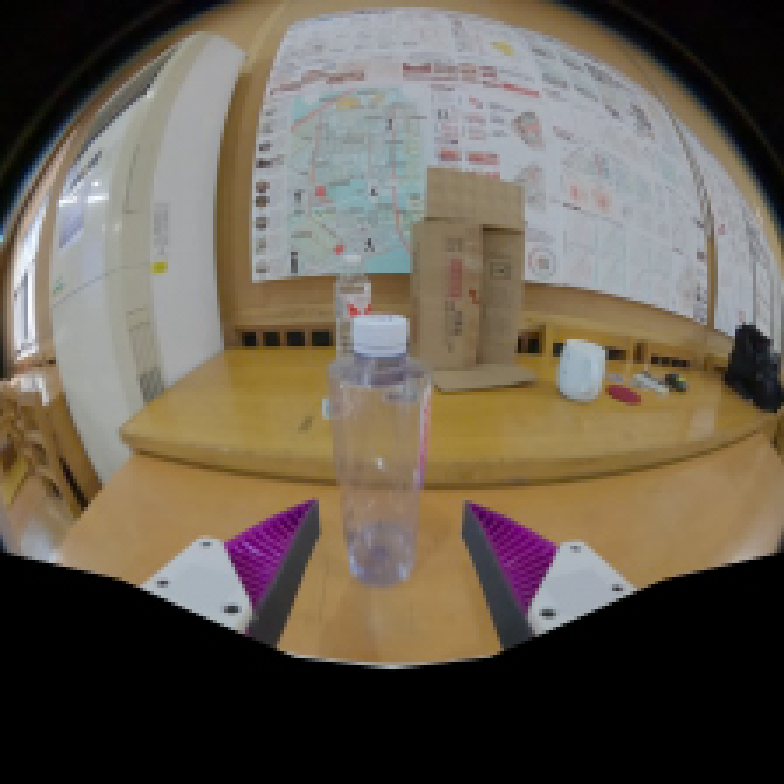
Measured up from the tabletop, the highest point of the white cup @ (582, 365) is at 14.0 centimeters.
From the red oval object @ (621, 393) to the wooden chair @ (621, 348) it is 34.2 centimeters.
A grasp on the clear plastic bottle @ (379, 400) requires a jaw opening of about 5.7 centimeters.
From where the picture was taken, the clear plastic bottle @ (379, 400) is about 16.6 centimeters away.
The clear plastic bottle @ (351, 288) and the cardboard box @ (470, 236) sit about 24.2 centimeters from each other.
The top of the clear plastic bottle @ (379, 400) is 22.8 centimeters above the tabletop.
